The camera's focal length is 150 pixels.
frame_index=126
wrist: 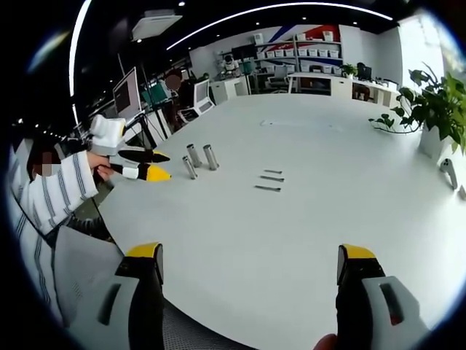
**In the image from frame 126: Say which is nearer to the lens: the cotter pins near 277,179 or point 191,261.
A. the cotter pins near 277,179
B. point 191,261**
B.

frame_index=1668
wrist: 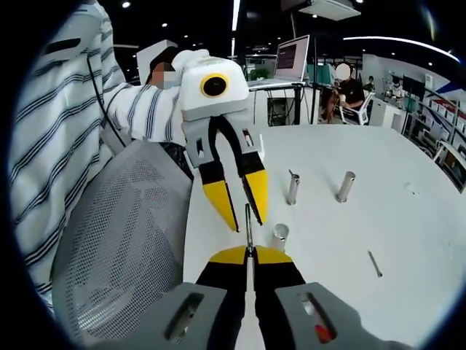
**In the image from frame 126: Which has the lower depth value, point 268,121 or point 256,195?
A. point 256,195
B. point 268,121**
A.

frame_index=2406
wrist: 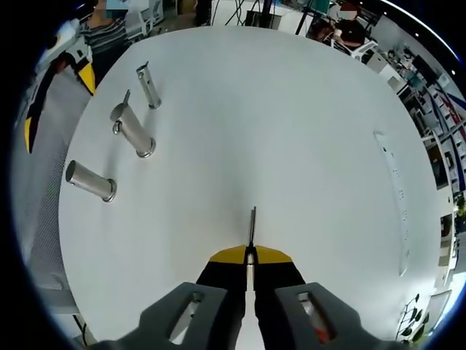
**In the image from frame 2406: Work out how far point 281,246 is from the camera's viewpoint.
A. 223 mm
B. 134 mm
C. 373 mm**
B.

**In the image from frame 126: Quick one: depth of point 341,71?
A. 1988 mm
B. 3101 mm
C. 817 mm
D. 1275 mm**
B.

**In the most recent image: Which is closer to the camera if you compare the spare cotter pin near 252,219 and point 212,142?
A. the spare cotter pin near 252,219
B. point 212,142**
A.

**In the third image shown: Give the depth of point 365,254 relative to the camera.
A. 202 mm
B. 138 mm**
B.

